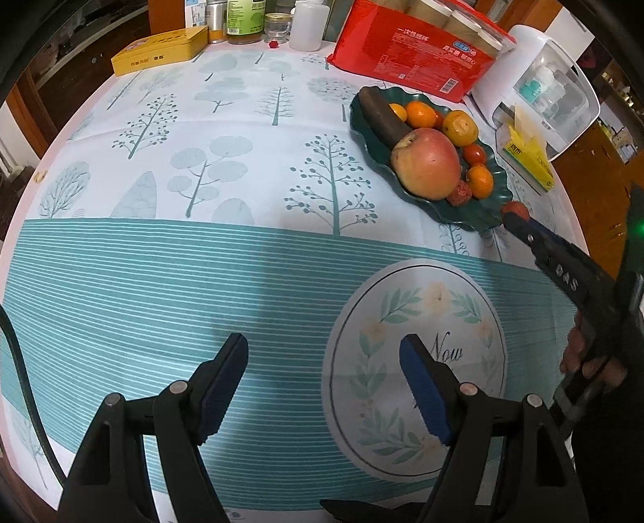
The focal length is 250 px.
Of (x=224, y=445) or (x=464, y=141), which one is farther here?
(x=464, y=141)

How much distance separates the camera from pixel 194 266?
0.174 metres

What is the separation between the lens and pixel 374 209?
8.98 inches

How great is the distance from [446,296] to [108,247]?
312 millimetres

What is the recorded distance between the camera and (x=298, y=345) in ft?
0.559

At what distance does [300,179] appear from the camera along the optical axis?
0.223 meters

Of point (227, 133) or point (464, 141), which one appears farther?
point (464, 141)

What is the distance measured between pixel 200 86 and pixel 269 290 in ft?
1.013

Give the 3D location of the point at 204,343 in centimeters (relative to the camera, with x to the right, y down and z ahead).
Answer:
(-8.3, 5.7, 15.6)

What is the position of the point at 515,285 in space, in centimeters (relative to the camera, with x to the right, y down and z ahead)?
(24.0, 2.6, 24.1)

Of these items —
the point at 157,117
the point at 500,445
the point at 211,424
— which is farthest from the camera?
the point at 157,117

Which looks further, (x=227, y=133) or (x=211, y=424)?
(x=227, y=133)

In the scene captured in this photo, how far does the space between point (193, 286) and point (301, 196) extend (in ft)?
0.387

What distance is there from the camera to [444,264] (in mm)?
224

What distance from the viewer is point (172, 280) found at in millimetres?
166

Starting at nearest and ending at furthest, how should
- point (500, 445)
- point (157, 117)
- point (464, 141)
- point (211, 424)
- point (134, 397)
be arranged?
1. point (211, 424)
2. point (134, 397)
3. point (500, 445)
4. point (157, 117)
5. point (464, 141)

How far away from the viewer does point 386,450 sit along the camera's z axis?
0.151 metres

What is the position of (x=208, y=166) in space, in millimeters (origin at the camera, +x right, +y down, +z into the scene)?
(-107, -92, 209)

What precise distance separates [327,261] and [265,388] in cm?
10.8

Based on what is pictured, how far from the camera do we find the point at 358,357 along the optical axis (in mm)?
175

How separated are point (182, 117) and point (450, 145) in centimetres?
29.1

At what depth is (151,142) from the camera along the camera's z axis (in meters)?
0.208

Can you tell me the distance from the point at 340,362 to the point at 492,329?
0.171 m
